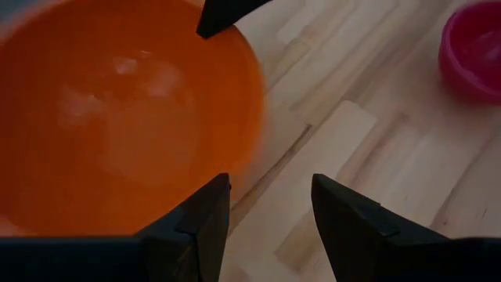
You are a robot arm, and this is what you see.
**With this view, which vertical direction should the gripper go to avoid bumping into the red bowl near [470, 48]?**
down

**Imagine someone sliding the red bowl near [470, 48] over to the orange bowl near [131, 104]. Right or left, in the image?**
left

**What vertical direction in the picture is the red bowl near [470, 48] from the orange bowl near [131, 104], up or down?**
up

